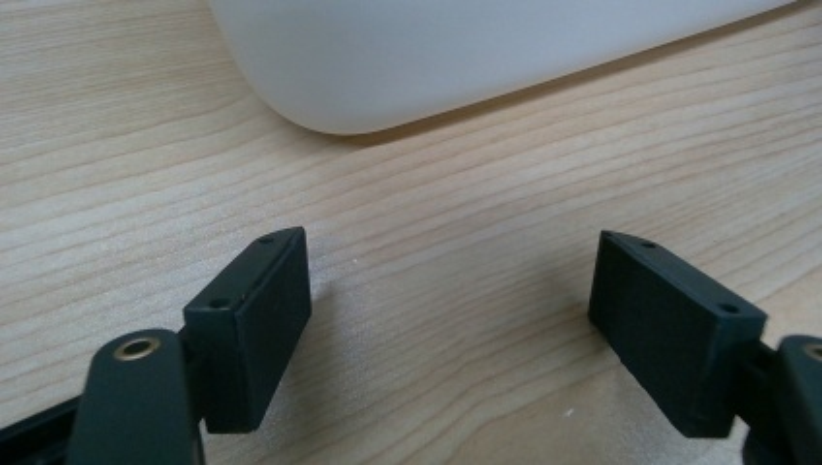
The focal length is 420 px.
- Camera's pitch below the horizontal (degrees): 62 degrees
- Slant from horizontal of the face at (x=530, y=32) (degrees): 88 degrees
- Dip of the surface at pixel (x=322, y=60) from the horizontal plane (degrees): 87 degrees
